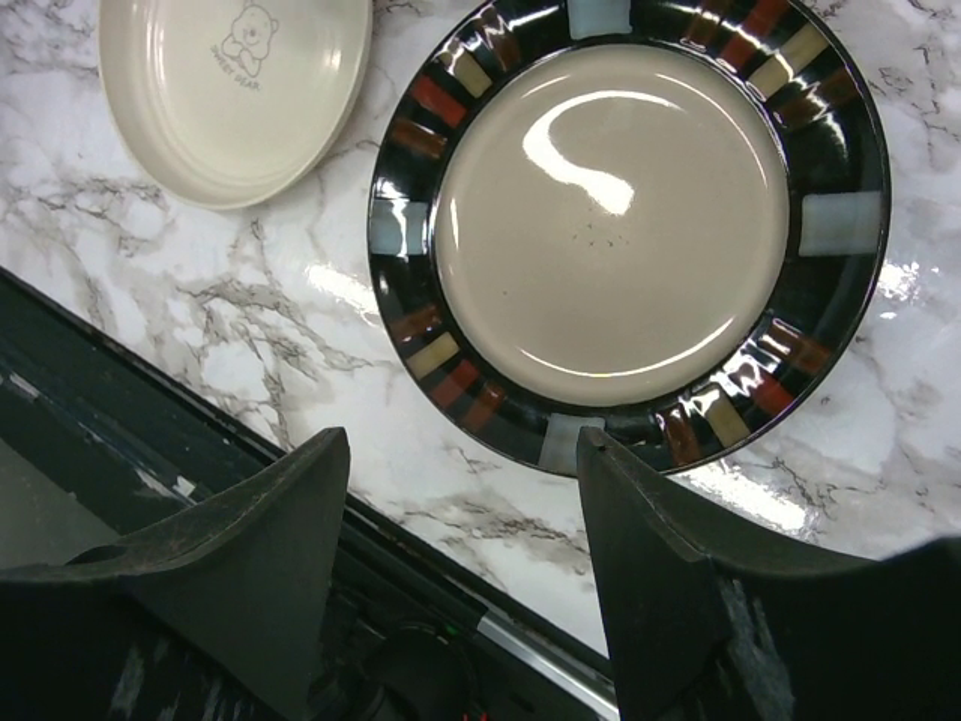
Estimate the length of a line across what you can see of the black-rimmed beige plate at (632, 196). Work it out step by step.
Actual span ≈ 22.0 cm
Edge pixels: (370, 237), (885, 237)
Apparent span = 885 - 370 = 515 px
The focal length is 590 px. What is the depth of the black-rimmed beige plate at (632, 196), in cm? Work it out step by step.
Distance from the camera = focal length * actual span / apparent span = 590 * 22.0 / 515 = 25.2 cm
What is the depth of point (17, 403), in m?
0.474
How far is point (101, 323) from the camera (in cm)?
42.9
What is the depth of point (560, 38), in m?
0.259
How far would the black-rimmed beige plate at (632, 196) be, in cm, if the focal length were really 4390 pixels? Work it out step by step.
Distance from the camera = focal length * actual span / apparent span = 4390 * 22.0 / 515 = 187.5 cm
